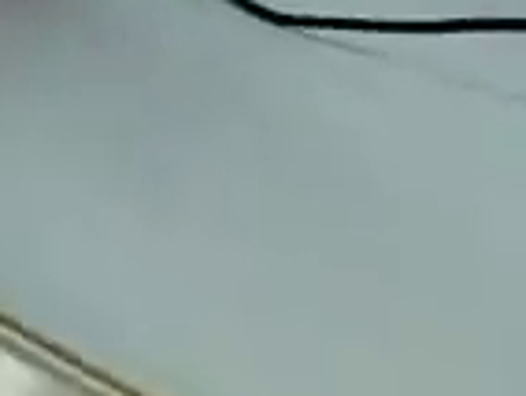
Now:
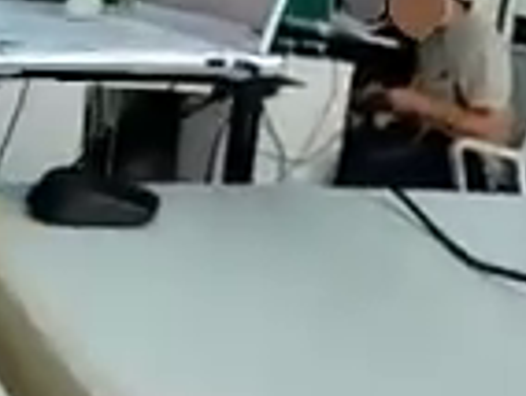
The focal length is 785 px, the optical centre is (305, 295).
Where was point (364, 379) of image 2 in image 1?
[106, 205]
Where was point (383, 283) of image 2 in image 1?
[156, 67]
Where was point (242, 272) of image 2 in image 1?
out of view
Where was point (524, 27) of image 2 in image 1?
out of view
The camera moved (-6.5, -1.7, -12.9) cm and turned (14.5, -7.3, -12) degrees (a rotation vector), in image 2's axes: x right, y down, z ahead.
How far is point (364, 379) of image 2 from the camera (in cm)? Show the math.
Match in image 1: (106, 205)
Lens distortion: too large to triangulate
Depth ≈ 40.6 cm
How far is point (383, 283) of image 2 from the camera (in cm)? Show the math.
Match in image 1: (156, 67)
Lens distortion: too large to triangulate
Depth ≈ 54.9 cm
